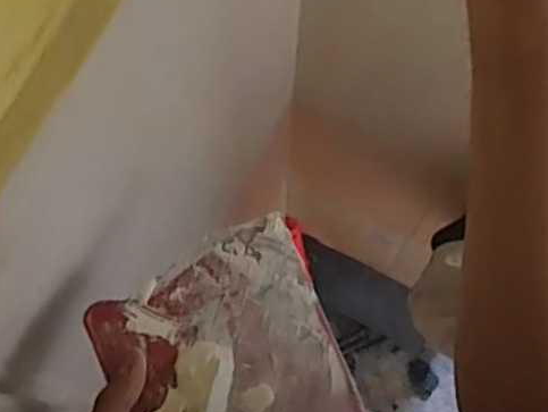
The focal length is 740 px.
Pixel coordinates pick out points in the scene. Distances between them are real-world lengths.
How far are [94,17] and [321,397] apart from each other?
0.238 metres

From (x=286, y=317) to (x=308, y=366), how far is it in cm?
3.1

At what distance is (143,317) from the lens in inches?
16.46

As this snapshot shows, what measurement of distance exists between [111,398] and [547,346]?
0.712 feet

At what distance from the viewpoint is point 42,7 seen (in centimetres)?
31.2

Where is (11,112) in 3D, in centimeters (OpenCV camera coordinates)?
(-11.2, -4.0, 32.2)

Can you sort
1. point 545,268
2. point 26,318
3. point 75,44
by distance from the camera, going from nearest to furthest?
point 545,268 → point 75,44 → point 26,318

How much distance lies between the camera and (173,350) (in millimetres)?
414

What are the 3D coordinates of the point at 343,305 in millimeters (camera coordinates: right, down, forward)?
(161, 232, 1717)

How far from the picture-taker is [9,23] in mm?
295

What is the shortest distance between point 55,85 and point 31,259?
0.350ft

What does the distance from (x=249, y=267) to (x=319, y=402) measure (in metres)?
0.089

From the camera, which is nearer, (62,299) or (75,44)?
(75,44)

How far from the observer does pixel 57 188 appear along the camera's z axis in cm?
39.9

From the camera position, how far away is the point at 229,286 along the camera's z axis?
1.434 ft

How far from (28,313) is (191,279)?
0.092m

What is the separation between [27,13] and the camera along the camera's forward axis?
30.3cm

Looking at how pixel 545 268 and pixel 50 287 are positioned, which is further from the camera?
pixel 50 287

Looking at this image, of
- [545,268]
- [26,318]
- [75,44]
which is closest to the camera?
[545,268]

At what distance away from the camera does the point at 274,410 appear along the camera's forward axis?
41.6 cm

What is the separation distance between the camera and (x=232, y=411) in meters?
0.411

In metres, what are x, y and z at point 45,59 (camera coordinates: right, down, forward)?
(-0.099, -0.063, 0.328)
